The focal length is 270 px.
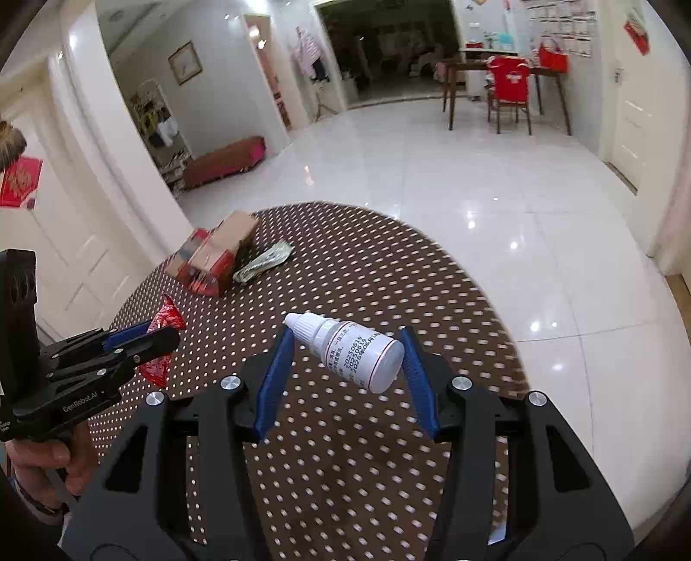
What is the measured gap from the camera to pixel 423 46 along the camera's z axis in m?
3.602

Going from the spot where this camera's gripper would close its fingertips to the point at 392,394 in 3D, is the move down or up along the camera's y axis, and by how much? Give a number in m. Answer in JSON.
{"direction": "down", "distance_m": 0.048}

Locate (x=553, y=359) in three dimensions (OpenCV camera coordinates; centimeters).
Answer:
(73.1, 32.8, 69.4)

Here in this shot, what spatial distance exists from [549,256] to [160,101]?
4.519 m

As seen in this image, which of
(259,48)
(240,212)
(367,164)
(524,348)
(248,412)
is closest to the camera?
(248,412)

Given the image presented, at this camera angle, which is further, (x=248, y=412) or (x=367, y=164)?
(x=367, y=164)

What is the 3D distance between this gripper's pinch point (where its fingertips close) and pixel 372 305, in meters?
0.093

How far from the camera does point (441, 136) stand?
7.402 feet

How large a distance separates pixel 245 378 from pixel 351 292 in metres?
0.161

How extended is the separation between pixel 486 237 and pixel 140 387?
1.380 metres

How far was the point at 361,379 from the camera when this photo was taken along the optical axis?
0.338 ft

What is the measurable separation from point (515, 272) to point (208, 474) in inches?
48.65

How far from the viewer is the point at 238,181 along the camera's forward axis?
279.0cm

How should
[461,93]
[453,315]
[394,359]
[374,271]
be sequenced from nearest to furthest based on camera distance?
[394,359], [453,315], [374,271], [461,93]

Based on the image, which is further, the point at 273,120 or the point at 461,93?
the point at 461,93

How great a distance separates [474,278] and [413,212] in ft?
1.929

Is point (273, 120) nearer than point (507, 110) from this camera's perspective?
No

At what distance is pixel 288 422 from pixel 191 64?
3874mm

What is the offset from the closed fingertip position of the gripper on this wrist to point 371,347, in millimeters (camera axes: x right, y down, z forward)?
(9, -4, -24)

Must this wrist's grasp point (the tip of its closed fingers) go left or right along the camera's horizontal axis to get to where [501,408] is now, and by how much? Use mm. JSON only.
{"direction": "right", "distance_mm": 46}

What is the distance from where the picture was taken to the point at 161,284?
34.2cm

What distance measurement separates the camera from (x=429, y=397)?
7.2cm

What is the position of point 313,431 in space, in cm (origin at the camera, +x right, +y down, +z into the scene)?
(-2.2, 11.0, 15.3)

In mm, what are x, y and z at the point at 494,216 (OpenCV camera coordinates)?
(810, -276, 1285)

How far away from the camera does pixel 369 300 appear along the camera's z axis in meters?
0.225

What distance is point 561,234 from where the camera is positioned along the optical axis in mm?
1058

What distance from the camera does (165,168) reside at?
3120 mm
